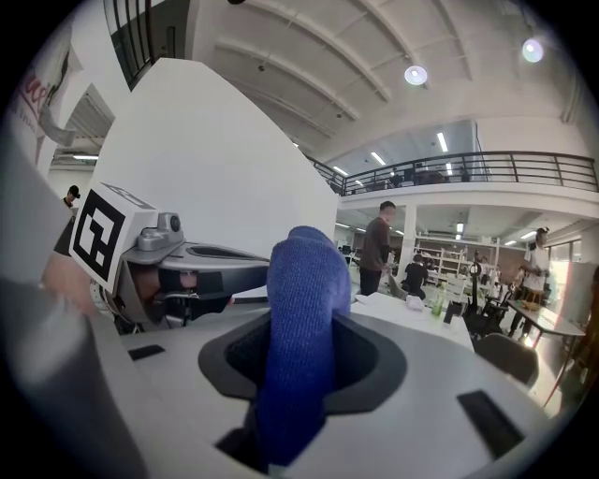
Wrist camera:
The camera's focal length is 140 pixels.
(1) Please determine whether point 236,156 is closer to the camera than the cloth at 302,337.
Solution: nope
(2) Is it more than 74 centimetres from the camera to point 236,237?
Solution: yep
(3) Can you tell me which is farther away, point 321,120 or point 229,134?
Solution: point 321,120
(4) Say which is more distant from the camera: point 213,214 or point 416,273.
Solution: point 416,273
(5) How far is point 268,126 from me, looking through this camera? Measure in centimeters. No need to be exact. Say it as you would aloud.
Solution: one hundred eighty-two centimetres
